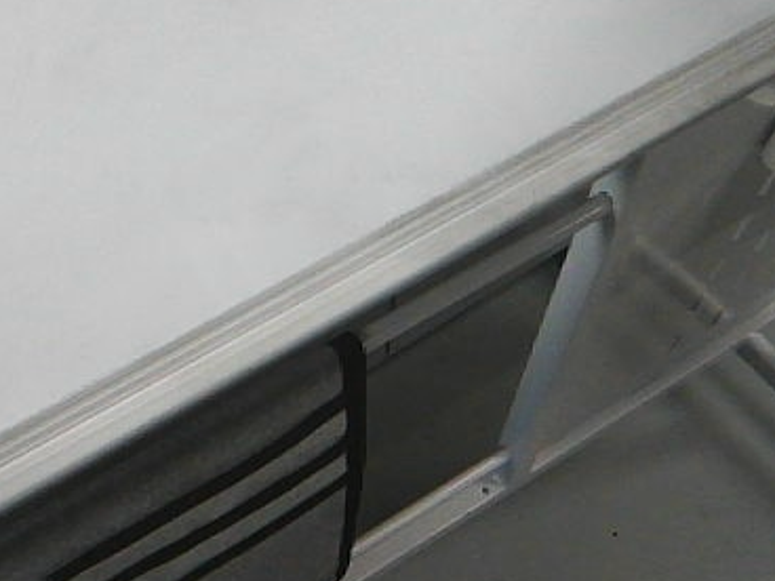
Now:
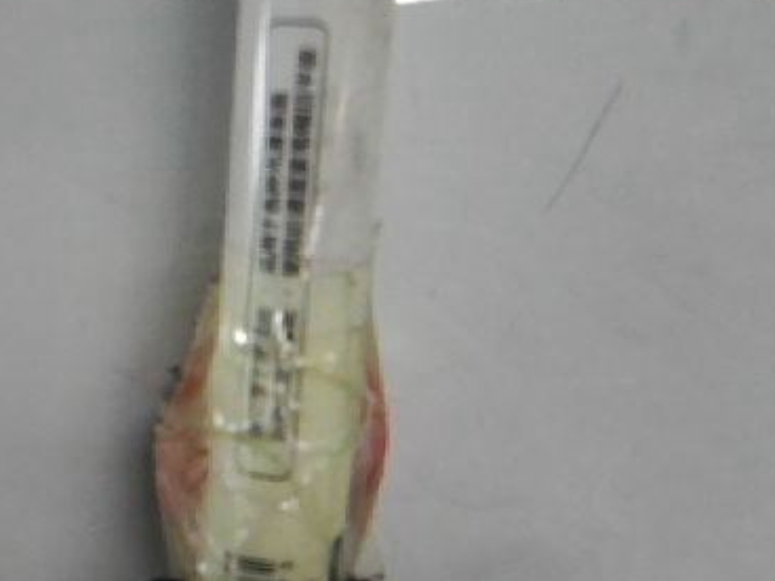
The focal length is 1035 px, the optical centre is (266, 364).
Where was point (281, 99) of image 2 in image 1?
out of view
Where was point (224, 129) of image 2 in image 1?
out of view
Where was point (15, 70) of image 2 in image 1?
out of view
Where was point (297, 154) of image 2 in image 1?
out of view
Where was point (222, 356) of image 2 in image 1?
out of view
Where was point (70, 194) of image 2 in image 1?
out of view
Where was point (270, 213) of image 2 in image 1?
out of view
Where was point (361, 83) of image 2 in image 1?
out of view
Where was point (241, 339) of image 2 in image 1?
out of view
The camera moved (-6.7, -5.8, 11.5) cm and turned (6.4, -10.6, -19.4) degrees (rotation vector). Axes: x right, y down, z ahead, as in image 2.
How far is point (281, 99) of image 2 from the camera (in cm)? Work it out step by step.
Match in image 1: out of view, so can't triangulate
Depth ≈ 9.5 cm
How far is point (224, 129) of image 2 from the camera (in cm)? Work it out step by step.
Match in image 1: out of view, so can't triangulate
Depth ≈ 12.1 cm
